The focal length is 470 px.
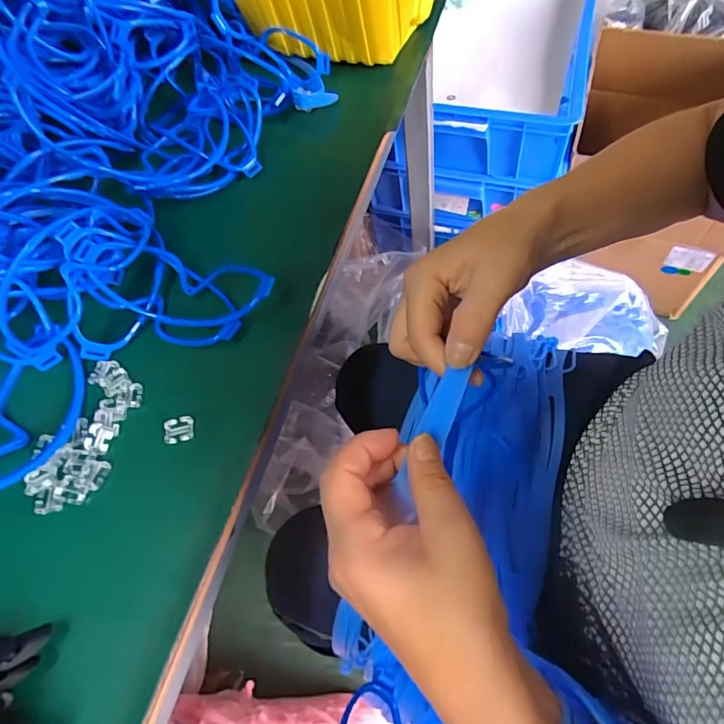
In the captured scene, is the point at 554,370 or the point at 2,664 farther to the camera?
the point at 554,370

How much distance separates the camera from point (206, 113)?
46.1 cm

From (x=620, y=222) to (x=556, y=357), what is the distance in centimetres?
20.3

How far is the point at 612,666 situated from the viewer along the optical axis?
0.31 metres

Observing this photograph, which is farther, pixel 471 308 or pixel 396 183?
pixel 396 183

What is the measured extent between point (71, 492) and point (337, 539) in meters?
0.23

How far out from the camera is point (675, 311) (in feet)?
3.49

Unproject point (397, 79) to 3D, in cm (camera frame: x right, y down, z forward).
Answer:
(4.2, -31.7, 50.7)

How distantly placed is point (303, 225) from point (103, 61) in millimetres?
233

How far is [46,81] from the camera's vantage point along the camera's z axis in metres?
0.43

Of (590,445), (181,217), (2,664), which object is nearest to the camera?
(2,664)

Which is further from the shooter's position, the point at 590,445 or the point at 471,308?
the point at 590,445

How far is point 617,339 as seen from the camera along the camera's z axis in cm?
80.3

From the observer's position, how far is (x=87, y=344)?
1.258ft

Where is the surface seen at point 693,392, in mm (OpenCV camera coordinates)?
(200, 18, 264)

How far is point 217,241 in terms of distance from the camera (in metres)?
0.44

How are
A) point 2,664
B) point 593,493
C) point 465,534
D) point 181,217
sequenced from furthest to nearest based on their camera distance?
point 181,217, point 593,493, point 2,664, point 465,534

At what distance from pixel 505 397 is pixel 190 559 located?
289 millimetres

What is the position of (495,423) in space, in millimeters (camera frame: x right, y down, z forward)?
(129, 57, 439)

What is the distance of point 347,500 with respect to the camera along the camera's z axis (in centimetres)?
21.6

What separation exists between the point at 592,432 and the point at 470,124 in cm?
58.9

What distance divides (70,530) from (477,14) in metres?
1.16

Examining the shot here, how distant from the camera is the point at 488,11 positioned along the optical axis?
37.72 inches
